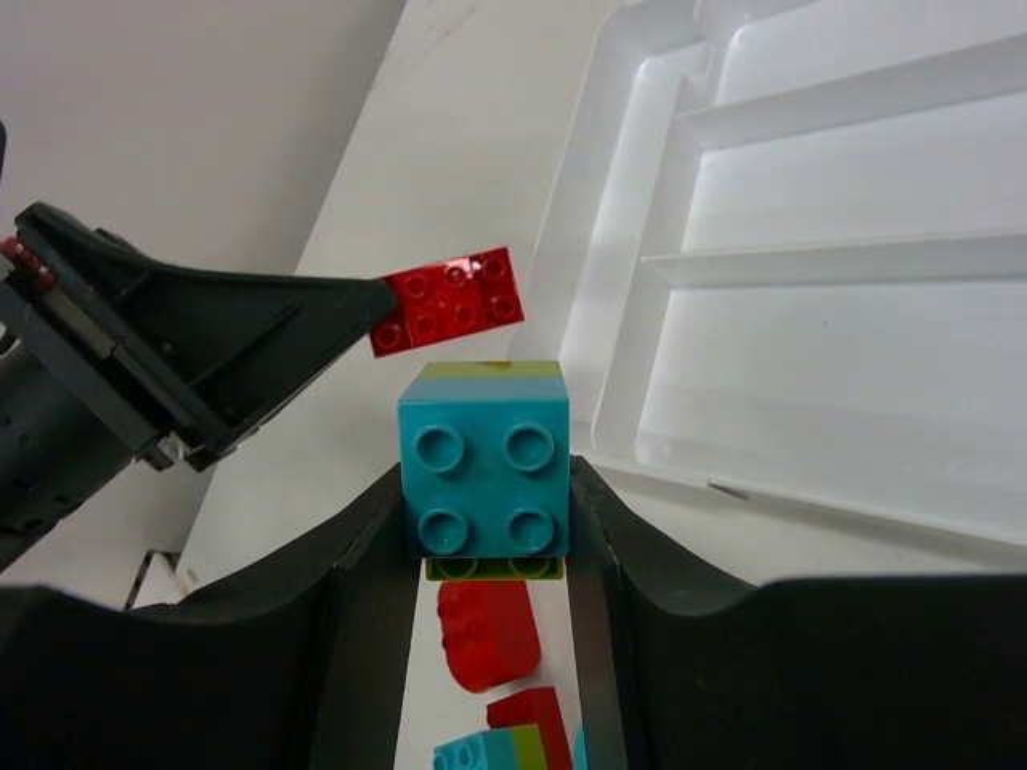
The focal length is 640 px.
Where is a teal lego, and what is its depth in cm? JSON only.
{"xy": [483, 440], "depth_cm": 11.8}
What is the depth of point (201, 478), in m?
0.737
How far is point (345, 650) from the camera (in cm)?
7.9
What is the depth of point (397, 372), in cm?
48.9
